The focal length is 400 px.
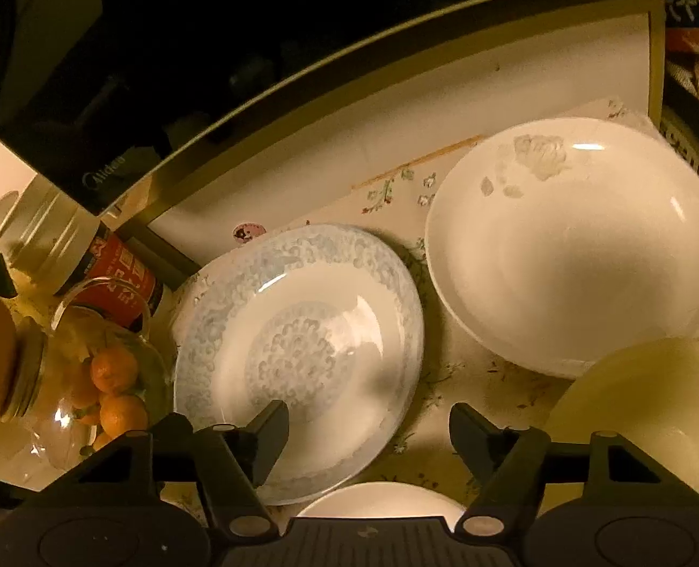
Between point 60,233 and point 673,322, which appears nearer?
point 673,322

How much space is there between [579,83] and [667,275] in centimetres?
17.3

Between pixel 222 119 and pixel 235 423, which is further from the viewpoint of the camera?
pixel 235 423

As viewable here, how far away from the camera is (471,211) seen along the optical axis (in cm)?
23.4

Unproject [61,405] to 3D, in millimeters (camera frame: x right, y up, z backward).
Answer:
(-217, -86, -230)

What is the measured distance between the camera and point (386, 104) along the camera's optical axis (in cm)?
26.2

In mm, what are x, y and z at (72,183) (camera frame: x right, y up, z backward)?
(-187, 71, -215)

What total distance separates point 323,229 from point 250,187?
0.305ft

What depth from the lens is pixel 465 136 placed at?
0.930 feet

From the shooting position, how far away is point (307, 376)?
0.239 metres

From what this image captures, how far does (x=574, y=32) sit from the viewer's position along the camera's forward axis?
0.211 m

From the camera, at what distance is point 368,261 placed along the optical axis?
241mm

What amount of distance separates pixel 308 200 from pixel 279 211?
2.7 cm

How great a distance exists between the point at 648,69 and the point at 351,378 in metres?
0.346

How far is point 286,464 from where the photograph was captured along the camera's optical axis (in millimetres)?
213

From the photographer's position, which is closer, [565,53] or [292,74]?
[292,74]

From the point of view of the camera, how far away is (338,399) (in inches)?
8.69

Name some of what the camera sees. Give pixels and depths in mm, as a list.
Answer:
- blue-patterned round china plate (307, 344): 249 mm
- black Midea microwave (162, 71): 174 mm
